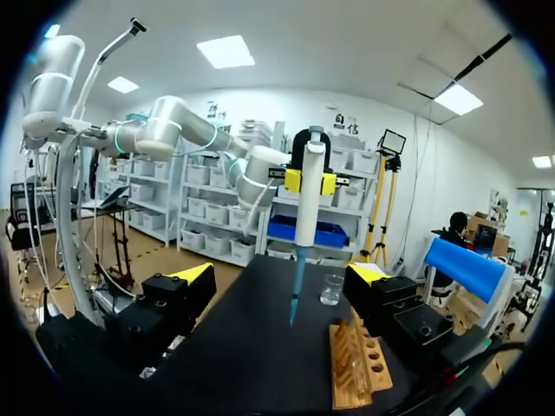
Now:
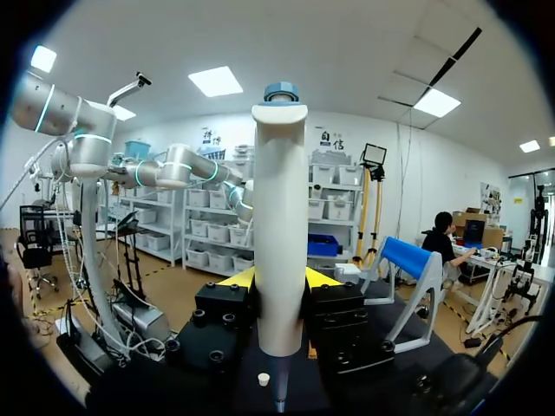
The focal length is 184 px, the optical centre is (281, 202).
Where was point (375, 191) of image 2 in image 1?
[388, 182]
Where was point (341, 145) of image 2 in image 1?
[355, 129]
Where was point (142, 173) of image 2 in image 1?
[122, 135]
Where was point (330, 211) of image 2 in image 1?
[341, 198]
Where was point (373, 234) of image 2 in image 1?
[383, 227]
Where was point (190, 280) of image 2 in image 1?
[182, 263]
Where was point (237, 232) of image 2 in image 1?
[237, 214]
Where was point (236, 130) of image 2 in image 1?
[245, 106]
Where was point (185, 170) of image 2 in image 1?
[173, 129]
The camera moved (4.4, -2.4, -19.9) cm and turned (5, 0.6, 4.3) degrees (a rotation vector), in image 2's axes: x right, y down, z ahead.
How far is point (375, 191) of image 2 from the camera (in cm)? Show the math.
Match in image 1: (388, 182)
Lens distortion: too large to triangulate
Depth by eye ≈ 248.4 cm
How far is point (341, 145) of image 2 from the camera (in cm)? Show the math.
Match in image 1: (355, 129)
Lens distortion: too large to triangulate
Depth by eye ≈ 260.0 cm
